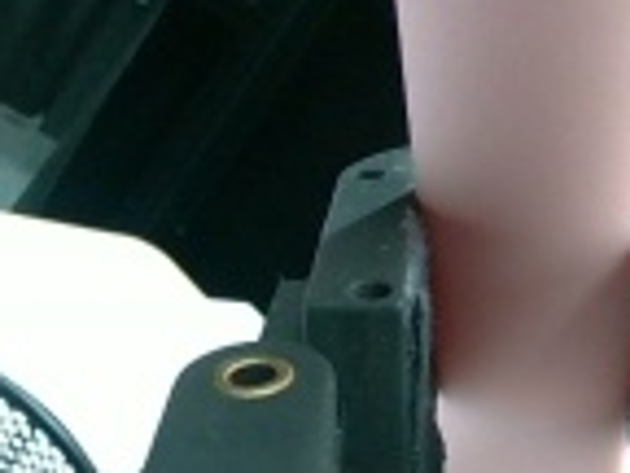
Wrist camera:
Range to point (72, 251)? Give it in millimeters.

About 589 mm from the camera.

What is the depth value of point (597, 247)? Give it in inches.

Estimated at 3.5 in.

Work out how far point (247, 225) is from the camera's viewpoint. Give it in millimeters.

The camera is 1587 mm from point (247, 225).

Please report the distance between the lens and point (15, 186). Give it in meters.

Somewhere near 2.316 m.

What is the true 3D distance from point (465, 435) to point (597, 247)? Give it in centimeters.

That's roughly 2.7 cm.

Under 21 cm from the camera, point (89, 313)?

no

